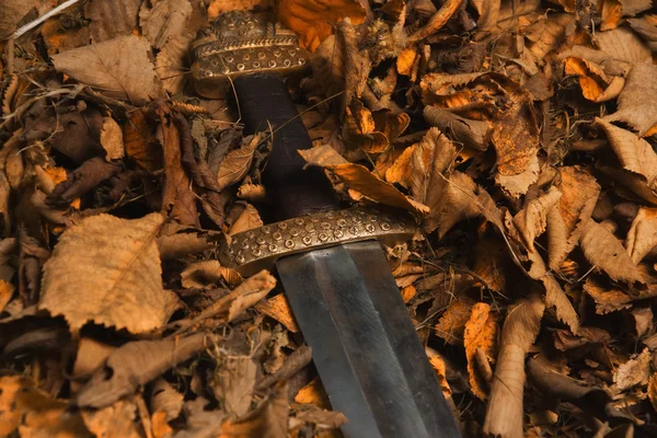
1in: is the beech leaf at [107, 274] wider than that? Yes.
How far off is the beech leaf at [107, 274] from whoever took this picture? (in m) 0.585m.
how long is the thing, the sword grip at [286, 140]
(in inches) 3.5in.
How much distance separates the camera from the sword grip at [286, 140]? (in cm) 68.6cm.
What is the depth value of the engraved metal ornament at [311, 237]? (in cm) 64.0cm.
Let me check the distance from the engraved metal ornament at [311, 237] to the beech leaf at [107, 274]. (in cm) 11.8cm.
